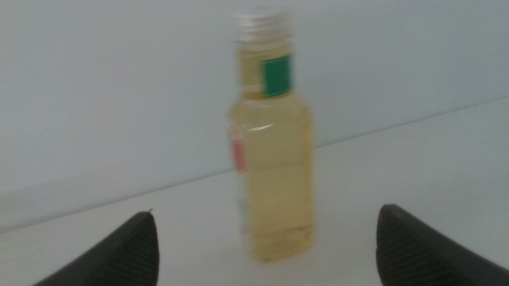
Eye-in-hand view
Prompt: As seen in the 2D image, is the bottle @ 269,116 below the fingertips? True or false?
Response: False.

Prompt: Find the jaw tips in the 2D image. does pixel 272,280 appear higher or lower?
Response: Lower.

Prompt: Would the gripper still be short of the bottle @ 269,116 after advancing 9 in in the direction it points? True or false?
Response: False.

